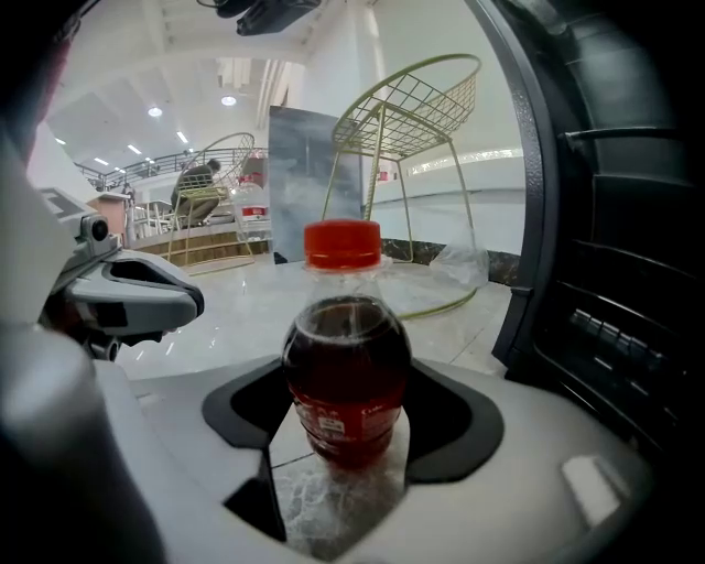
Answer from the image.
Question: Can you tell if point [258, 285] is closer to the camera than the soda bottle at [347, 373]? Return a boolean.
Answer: False

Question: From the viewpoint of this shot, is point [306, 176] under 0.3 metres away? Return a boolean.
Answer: False

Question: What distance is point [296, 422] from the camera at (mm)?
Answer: 117 millimetres

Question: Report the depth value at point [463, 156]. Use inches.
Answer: 22.4 inches

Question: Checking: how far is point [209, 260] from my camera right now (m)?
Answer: 1.012 metres

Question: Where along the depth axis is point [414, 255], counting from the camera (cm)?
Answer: 70.6 centimetres

